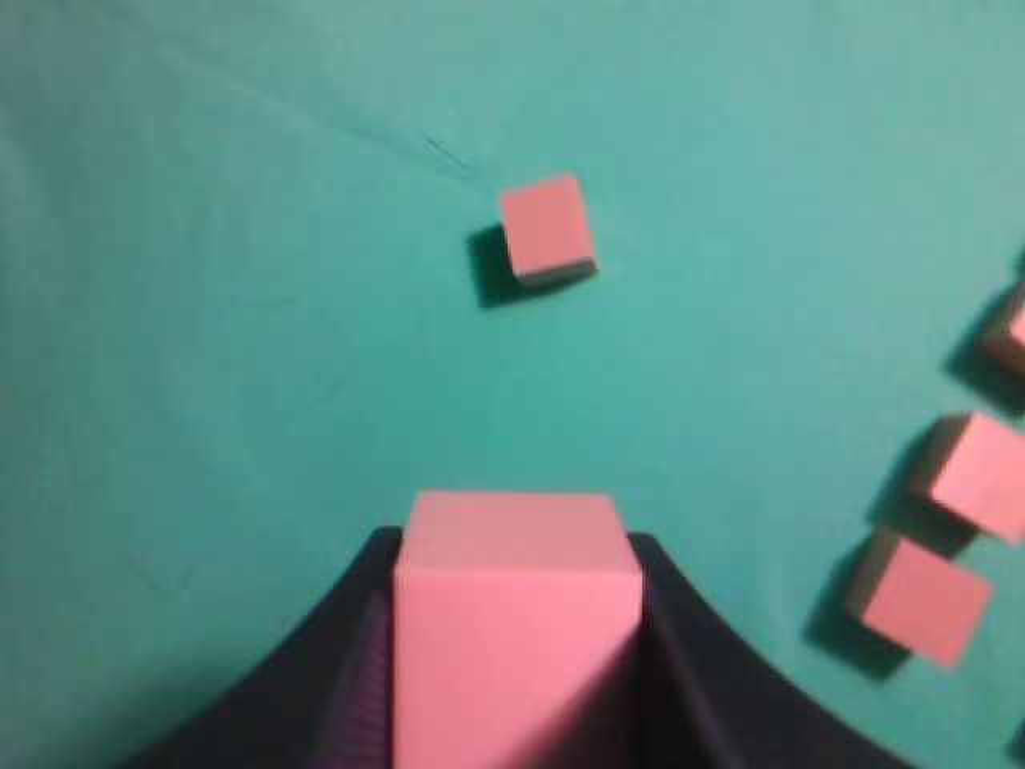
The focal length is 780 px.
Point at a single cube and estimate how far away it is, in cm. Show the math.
Pixel: (546, 229)
Edges: (537, 183), (557, 279)
Size in the image = √((557 - 537)² + (279 - 183)²) = 98 px
Real size ≈ 3.6 cm
Depth = focal length × real size / size in the image = 780 × 3.6 / 98 = 28.7 cm
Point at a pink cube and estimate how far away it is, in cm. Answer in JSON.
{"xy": [510, 617], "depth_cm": 9.7}
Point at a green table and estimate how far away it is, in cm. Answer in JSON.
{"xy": [209, 321], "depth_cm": 33.6}
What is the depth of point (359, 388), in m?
0.322
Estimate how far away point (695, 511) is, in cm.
30.1
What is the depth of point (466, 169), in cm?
32.5
